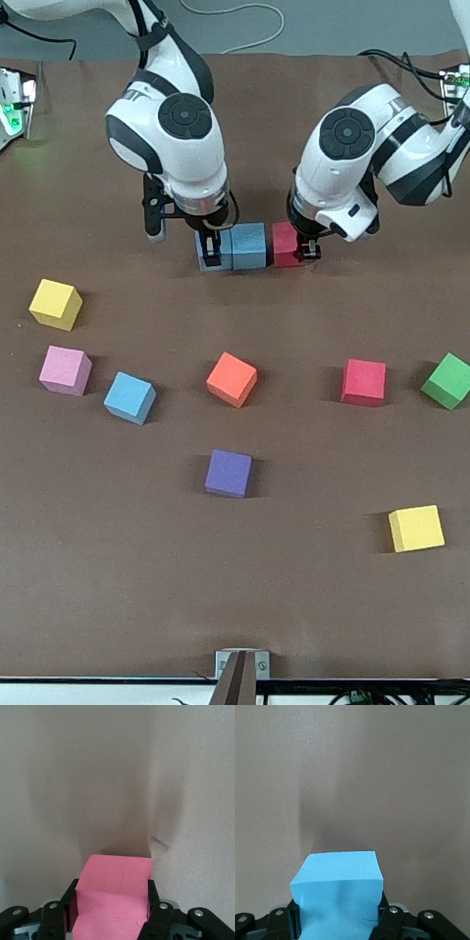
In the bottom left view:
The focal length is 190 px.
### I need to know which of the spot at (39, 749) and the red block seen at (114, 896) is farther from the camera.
the spot at (39, 749)

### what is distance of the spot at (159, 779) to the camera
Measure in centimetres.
16.6 cm

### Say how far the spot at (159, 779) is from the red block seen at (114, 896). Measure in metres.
0.104 m

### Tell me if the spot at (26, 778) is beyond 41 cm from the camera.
no

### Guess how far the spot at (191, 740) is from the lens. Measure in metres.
0.154 m

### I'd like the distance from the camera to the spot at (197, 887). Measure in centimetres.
18.0 cm

